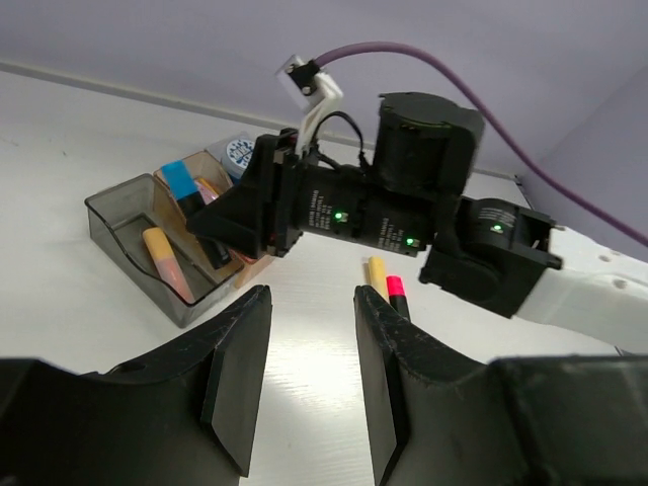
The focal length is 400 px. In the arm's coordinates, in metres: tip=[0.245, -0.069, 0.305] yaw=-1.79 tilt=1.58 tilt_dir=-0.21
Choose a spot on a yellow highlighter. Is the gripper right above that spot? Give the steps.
Yellow highlighter: pixel (377, 265)
Where the gripper would land: (192, 457)
Offset right in the image ≈ 0.207 m
Offset up in the image ≈ 0.270 m
Image right, in the arm's axes = (cos(yaw), sin(yaw)) = (cos(-1.79), sin(-1.79)) = (-0.217, -0.976)
Image up, in the arm's axes = (-sin(yaw), cos(yaw)) = (0.976, -0.217)
Move = offset right · image right + offset up · image up = 0.207 · (-0.217, -0.976) + 0.270 · (0.976, -0.217) = (0.219, -0.261) m
New position = tip + move = (0.245, -0.069) + (0.219, -0.261) = (0.464, -0.330) m
Length of the move = √(0.219² + (-0.261)²) = 0.341 m
Lined up (within 0.02 m)? 0.341 ≥ 0.02, so no
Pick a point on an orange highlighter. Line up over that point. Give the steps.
Orange highlighter: pixel (160, 250)
Where the gripper would land: (192, 457)
Offset right in the image ≈ -0.082 m
Offset up in the image ≈ 0.202 m
Image right, in the arm's axes = (cos(yaw), sin(yaw)) = (cos(-1.79), sin(-1.79)) = (-0.217, -0.976)
Image up, in the arm's axes = (-sin(yaw), cos(yaw)) = (0.976, -0.217)
Move = offset right · image right + offset up · image up = -0.082 · (-0.217, -0.976) + 0.202 · (0.976, -0.217) = (0.215, 0.036) m
New position = tip + move = (0.245, -0.069) + (0.215, 0.036) = (0.460, -0.033) m
Length of the move = √(0.215² + 0.036²) = 0.218 m
Lined up before the move (within 0.02 m)? 0.218 ≥ 0.02, so no
